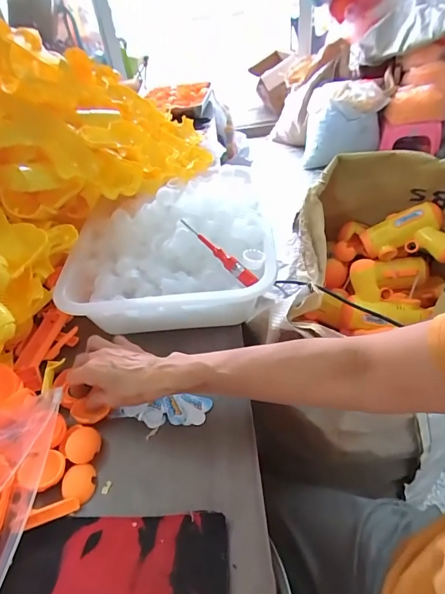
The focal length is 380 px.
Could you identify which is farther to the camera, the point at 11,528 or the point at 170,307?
the point at 170,307

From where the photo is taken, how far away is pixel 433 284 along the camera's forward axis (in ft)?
2.431

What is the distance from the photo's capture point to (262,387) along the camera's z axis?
375 millimetres

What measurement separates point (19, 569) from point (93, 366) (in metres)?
0.190

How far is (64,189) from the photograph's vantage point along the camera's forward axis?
23.41 inches

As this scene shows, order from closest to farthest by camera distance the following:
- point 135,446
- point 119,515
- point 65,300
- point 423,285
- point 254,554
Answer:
point 254,554 < point 119,515 < point 135,446 < point 65,300 < point 423,285

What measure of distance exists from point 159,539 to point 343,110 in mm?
2741

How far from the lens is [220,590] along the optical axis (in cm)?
31.5

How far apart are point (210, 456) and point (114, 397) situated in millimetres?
119

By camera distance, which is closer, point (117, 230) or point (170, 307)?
point (170, 307)

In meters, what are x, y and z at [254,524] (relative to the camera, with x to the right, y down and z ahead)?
(0.029, 0.208, 0.347)

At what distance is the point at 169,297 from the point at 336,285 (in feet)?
1.334

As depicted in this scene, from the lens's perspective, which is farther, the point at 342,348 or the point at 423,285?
the point at 423,285

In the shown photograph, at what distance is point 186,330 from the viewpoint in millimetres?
541

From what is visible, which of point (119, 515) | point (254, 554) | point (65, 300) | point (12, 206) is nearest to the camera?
point (254, 554)

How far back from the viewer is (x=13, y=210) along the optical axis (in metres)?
0.545

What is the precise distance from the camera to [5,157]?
53.7cm

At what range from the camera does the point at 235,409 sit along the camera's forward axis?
0.444 meters

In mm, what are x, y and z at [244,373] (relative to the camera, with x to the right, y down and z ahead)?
(22, 76, 376)

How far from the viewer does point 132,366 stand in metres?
0.406

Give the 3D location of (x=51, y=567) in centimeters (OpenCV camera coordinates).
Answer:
(-15.5, 24.5, 34.4)

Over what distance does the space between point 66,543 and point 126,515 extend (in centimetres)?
5.9

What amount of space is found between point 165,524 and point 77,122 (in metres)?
0.641
